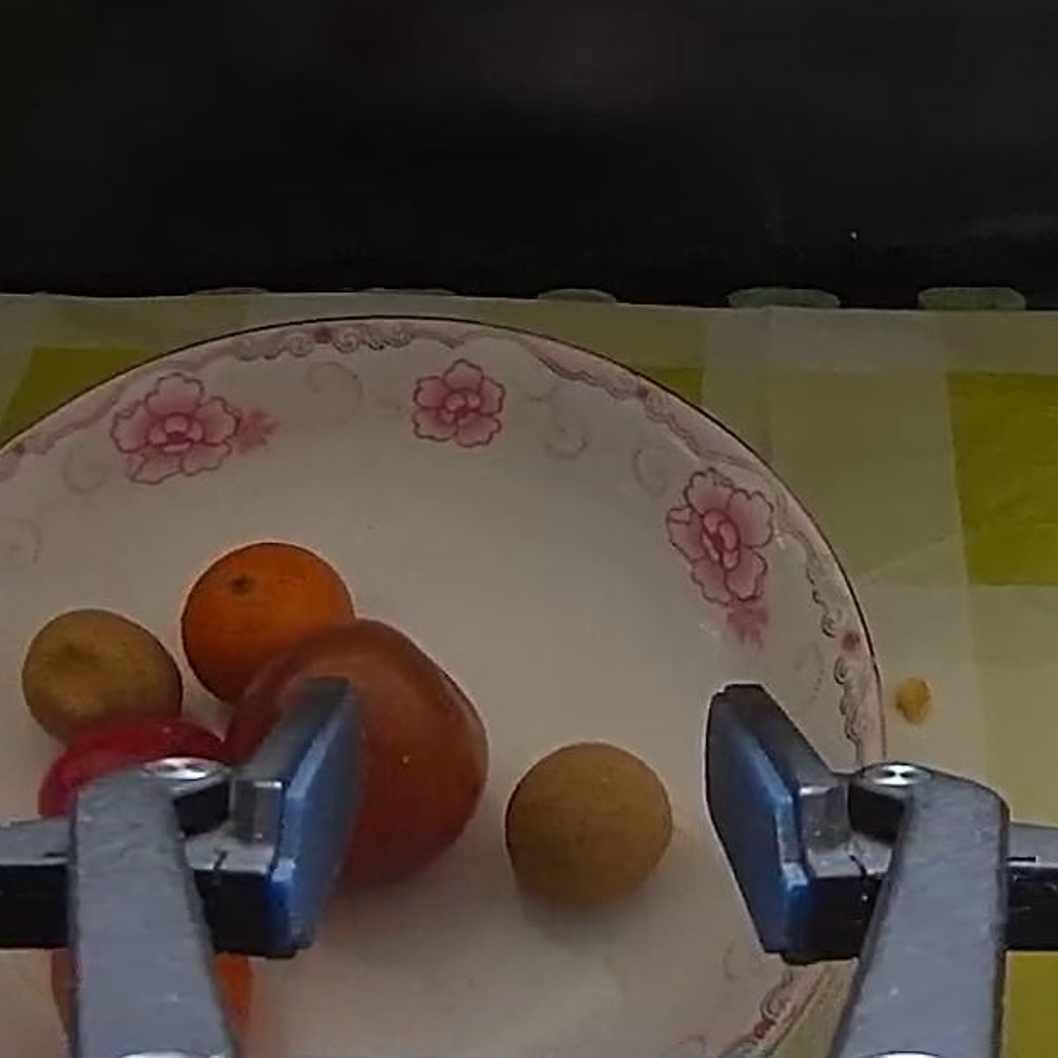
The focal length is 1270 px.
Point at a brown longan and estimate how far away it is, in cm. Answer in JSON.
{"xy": [585, 824], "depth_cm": 18.6}
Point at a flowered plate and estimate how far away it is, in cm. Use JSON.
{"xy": [523, 412], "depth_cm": 24.8}
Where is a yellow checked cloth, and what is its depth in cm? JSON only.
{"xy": [1050, 446], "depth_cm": 25.8}
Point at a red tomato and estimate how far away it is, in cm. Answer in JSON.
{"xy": [412, 735], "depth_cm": 18.0}
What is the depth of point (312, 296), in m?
0.310
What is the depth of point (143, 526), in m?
0.246
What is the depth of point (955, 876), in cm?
8.0
